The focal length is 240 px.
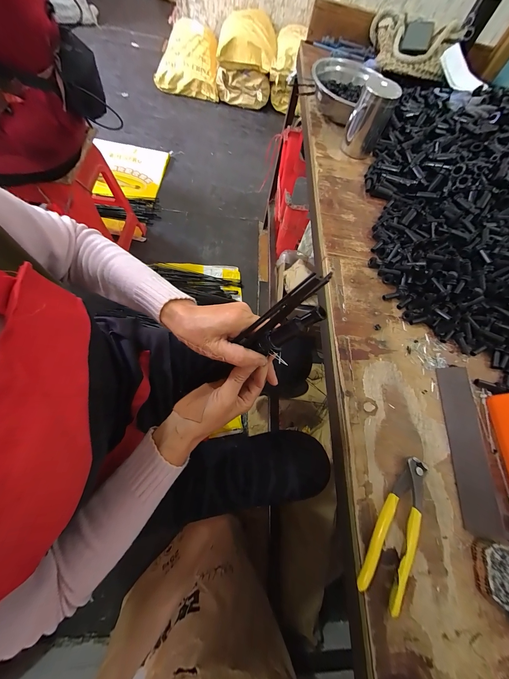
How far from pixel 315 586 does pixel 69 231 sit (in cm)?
104.7

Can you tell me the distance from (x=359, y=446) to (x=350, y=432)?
2.1 centimetres

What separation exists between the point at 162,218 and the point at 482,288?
55.99 inches

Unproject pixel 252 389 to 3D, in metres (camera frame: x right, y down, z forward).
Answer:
(-0.002, 0.063, 0.302)

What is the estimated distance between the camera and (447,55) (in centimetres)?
66.9

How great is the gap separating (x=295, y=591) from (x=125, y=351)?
829 millimetres

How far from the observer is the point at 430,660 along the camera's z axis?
0.256m

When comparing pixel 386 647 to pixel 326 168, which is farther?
pixel 326 168

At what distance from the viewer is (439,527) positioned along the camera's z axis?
12.13 inches

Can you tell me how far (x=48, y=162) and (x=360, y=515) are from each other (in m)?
1.094

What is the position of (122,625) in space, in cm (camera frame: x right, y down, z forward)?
(-34.4, 74.5, 62.7)

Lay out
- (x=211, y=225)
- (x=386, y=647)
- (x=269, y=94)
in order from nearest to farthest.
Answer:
(x=386, y=647) → (x=211, y=225) → (x=269, y=94)

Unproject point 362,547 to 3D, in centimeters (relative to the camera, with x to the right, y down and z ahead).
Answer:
(13.0, 25.1, 28.9)

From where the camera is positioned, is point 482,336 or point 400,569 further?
point 482,336

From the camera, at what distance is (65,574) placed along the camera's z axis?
258 millimetres

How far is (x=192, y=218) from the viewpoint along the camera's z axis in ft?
4.504

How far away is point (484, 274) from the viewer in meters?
0.413

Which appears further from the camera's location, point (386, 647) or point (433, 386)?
point (433, 386)

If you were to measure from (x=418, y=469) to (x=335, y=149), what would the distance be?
68.8 centimetres

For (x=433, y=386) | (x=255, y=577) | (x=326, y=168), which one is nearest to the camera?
(x=433, y=386)

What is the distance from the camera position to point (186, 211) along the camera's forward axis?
1379mm

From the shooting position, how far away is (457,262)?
42.1 cm

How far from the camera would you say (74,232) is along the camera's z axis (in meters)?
0.332
